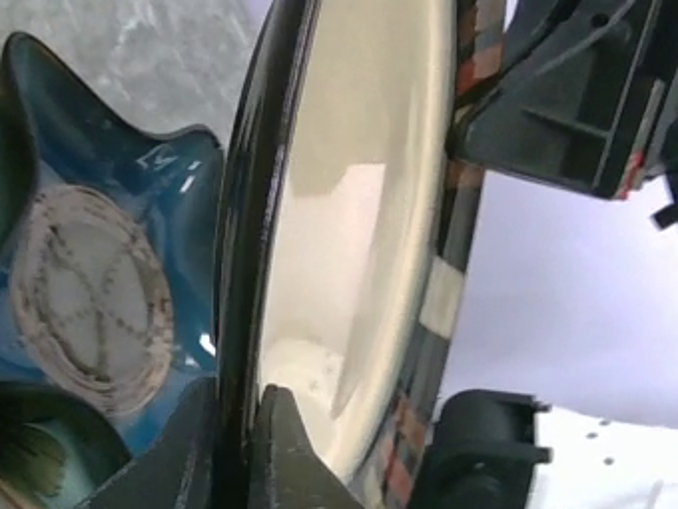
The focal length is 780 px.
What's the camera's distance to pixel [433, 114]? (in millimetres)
268 millimetres
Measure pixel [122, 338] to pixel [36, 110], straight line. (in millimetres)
107 millimetres
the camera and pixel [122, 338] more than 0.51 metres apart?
No
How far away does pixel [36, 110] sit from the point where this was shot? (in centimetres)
31.1 centimetres
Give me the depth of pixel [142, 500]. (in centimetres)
8.5 centimetres
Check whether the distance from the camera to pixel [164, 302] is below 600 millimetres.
Yes
